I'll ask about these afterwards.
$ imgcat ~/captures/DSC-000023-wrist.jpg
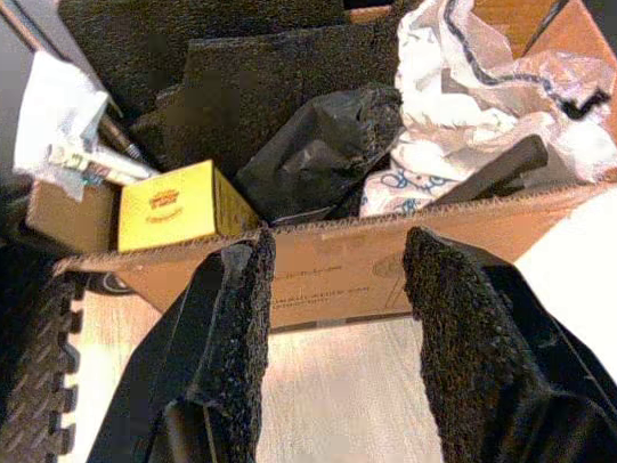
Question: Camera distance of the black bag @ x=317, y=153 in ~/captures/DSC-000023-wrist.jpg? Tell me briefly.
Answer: The camera is 46.8 cm from the black bag @ x=317, y=153 in ~/captures/DSC-000023-wrist.jpg.

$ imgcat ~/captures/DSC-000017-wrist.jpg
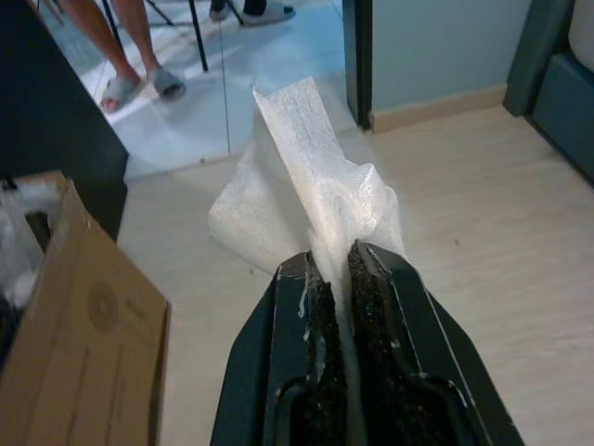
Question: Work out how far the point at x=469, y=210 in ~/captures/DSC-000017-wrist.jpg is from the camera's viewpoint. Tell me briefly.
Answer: Looks like 90.2 cm.

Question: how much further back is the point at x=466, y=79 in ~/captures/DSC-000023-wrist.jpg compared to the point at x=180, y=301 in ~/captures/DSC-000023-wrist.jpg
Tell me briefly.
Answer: Depth difference is 27.4 cm.

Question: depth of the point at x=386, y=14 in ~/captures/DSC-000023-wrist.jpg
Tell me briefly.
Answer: 40.2 cm or so.

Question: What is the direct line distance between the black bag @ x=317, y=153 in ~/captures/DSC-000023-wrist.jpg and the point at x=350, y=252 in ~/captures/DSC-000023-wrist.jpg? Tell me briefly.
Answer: About 13.2 cm, straight-line.

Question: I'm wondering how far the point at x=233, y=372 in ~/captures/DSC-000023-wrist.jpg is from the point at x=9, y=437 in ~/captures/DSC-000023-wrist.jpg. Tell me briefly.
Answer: Around 75.6 cm, point to point.

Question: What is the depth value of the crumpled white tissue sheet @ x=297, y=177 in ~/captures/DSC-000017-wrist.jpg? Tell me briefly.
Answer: 9.8 cm.

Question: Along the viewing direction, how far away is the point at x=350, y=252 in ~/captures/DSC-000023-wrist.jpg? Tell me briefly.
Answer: 38.2 cm.

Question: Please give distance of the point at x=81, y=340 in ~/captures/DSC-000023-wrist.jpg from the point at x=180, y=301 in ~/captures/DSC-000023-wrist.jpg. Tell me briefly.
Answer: Somewhere around 73.1 cm.

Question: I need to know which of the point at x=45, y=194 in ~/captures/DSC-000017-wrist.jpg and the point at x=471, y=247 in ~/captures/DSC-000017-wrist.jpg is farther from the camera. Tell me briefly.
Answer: The more distant is the point at x=471, y=247 in ~/captures/DSC-000017-wrist.jpg.

